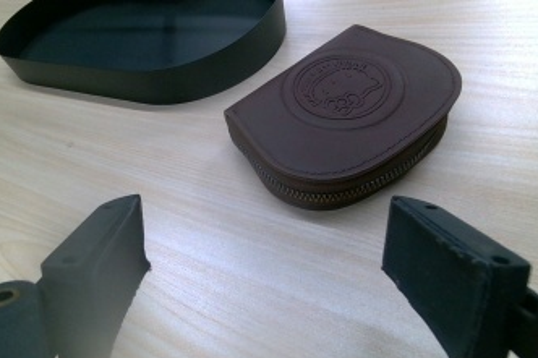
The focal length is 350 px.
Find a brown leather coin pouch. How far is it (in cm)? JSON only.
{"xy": [339, 125], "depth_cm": 16.6}
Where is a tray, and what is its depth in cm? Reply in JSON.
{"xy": [153, 52], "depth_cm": 30.3}
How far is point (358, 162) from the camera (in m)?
0.152
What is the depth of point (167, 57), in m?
0.290
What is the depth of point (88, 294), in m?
0.066
